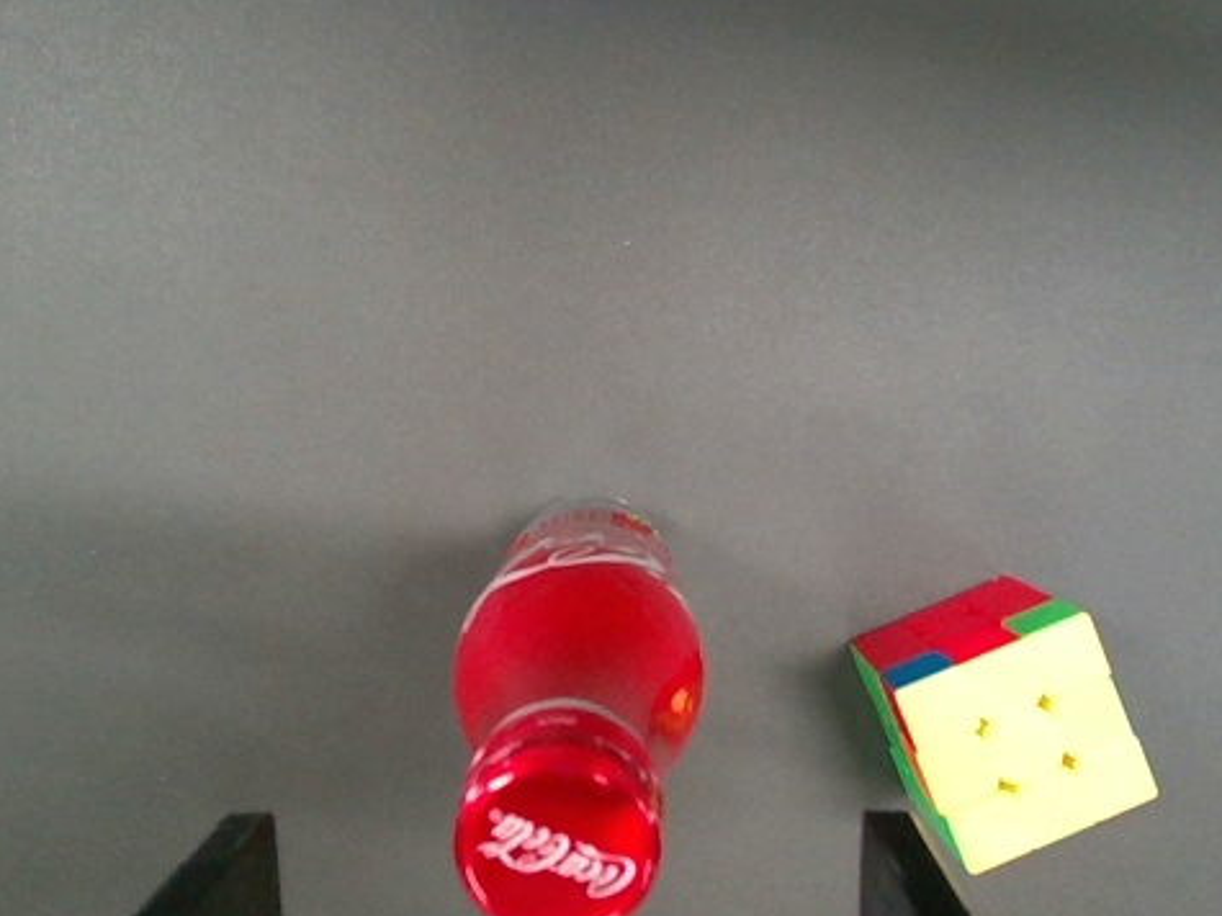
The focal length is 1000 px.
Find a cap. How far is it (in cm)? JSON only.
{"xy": [562, 804], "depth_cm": 11.9}
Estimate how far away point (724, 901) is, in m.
0.30
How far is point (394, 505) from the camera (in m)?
0.28
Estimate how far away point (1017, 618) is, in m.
0.26
